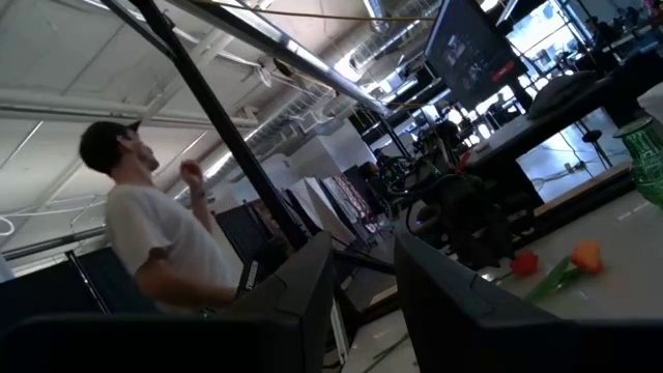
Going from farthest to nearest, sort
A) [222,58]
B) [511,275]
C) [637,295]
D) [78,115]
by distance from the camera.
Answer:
[222,58]
[78,115]
[511,275]
[637,295]

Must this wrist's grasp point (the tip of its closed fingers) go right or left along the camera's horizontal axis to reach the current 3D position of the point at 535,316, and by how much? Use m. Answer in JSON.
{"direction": "right", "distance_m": 0.024}

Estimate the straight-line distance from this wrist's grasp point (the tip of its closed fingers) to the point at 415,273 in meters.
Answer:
0.024

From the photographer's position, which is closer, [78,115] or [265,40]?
[265,40]

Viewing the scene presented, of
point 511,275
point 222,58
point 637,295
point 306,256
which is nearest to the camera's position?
point 306,256

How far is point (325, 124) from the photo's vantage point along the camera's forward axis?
5.283m

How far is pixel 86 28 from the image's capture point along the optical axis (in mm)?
2394

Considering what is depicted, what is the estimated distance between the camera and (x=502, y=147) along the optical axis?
103.6 cm

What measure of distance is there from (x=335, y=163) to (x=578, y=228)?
470.9 cm

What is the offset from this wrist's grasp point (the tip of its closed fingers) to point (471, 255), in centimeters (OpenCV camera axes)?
(20.1, 8.6, 40.8)

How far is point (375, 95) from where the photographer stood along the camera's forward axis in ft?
16.654

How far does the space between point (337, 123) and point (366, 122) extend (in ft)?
1.485

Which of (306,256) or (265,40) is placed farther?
(265,40)

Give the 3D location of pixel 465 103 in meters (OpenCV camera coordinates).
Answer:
(0.588, -0.379, 1.504)

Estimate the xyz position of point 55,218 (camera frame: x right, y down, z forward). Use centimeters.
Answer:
(-338.6, 36.9, 404.2)

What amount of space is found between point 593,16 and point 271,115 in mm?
4320

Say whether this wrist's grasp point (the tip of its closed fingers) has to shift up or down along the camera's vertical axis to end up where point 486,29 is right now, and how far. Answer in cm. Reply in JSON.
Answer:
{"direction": "up", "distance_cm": 49.8}

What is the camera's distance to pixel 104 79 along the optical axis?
9.324 ft

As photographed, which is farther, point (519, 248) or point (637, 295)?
point (519, 248)

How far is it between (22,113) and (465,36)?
3060mm

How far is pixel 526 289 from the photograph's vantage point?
0.525 metres

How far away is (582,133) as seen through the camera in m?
1.274

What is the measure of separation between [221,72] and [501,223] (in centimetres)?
374.3

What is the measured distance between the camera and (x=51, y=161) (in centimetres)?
331.2

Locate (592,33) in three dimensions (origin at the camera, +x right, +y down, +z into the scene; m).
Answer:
(3.231, -1.931, 4.178)

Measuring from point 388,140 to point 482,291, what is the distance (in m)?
5.146

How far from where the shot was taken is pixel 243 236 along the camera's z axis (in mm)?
3686
